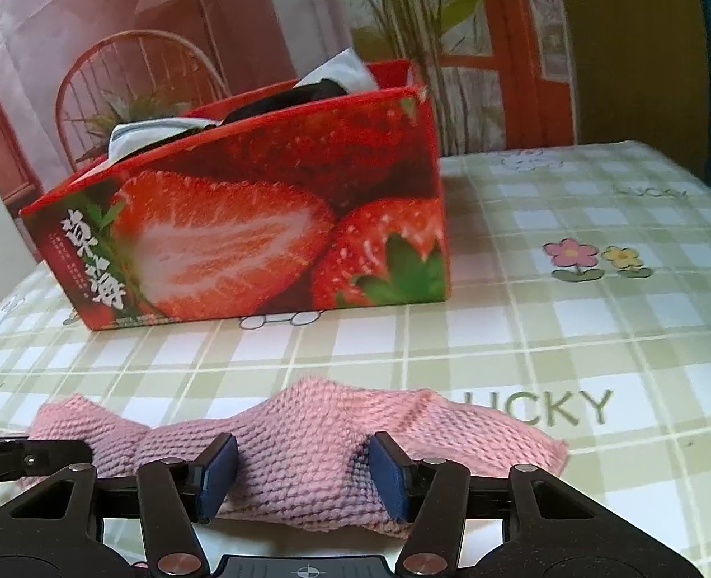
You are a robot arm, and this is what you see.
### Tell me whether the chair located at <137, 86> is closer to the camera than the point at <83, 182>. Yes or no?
No.

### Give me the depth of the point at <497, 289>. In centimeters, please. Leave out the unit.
26.0

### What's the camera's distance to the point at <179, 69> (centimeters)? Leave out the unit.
57.2

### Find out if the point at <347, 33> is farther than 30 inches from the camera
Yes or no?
No.

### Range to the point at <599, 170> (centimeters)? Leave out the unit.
39.3

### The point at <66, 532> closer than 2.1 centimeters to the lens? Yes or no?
No.

